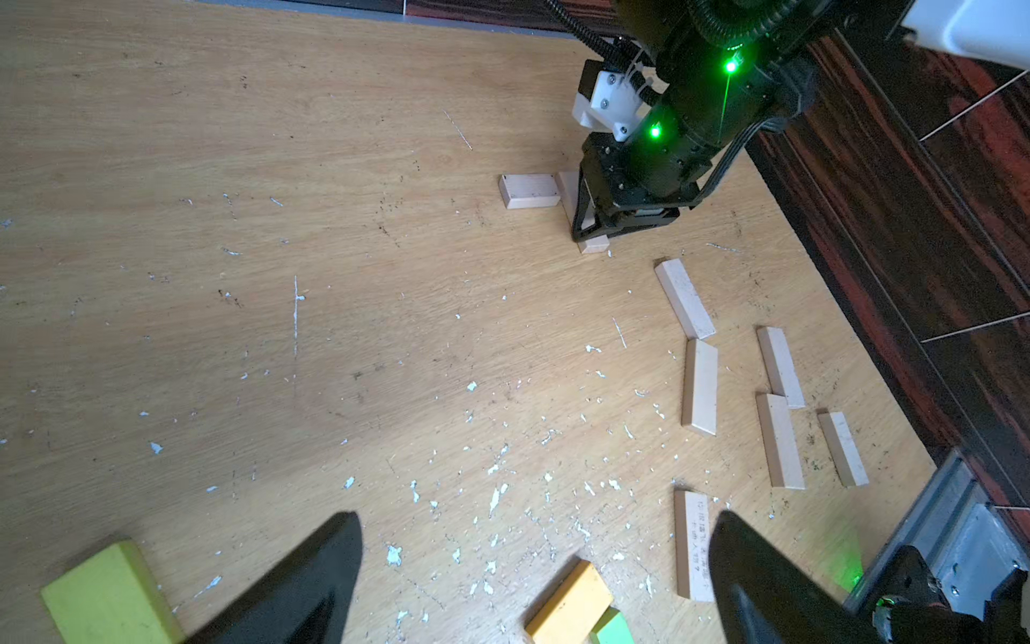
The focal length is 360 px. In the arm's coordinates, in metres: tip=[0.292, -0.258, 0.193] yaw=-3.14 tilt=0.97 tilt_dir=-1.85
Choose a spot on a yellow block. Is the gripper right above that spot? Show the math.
Yellow block: pixel (105, 602)
Going straight down, the gripper lands at: (428, 517)
Offset right in the picture ~ -0.152 m
Offset up in the picture ~ -0.034 m
Picture right, in the arm's axes = (cos(yaw), sin(yaw)) = (cos(-3.14), sin(-3.14)) = (-1.000, -0.002)
Picture up, in the arm's axes = (-sin(yaw), cos(yaw)) = (0.002, -1.000)
Move = offset right * picture right + offset up * picture up = -0.152 * (-1.000, -0.002) + (-0.034) * (0.002, -1.000) = (0.152, 0.034) m
Goal = tip + move = (0.292, -0.258) + (0.152, 0.034) = (0.444, -0.224) m
Distance to move = sqrt(0.152**2 + 0.034**2) = 0.156 m
Lined up (within 0.02 m)? 0.156 >= 0.02, so no
